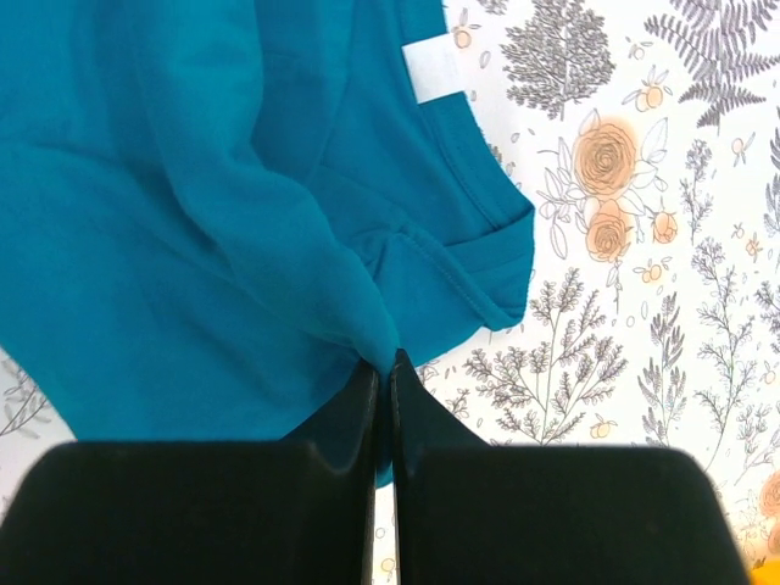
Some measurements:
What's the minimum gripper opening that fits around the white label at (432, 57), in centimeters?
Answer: 2.4 centimeters
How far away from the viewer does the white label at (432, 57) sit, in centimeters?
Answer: 22.0 centimeters
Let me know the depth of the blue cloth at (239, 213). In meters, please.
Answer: 0.163 meters
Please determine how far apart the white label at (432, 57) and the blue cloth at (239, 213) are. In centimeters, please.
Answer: 12.3 centimeters
